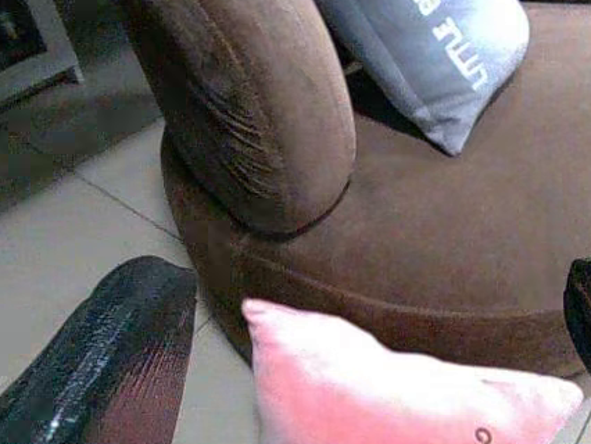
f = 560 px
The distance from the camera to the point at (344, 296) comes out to 21 inches.
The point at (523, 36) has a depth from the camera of 25 inches.
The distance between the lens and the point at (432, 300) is 20 inches.
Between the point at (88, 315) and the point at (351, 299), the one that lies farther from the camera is the point at (351, 299).
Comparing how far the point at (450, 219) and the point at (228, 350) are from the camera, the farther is the point at (228, 350).
